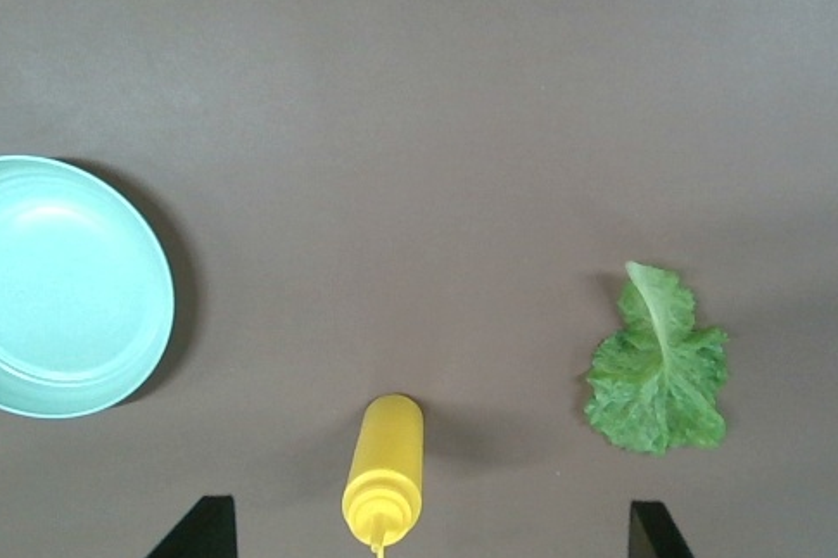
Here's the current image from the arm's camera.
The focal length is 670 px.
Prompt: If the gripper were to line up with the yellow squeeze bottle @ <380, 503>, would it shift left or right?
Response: Going by the photo, left.

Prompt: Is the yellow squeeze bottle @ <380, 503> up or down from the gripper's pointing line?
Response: You'd move down.

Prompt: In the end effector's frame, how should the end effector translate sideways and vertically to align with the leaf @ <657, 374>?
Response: Go 14.7cm right and 5.7cm down.

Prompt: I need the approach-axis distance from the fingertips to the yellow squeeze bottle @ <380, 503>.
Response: The yellow squeeze bottle @ <380, 503>: 21.7cm.

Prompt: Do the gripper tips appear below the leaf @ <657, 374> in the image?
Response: Yes.

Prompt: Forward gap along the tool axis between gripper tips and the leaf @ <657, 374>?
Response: Roughly 34.0cm ahead of the tips.

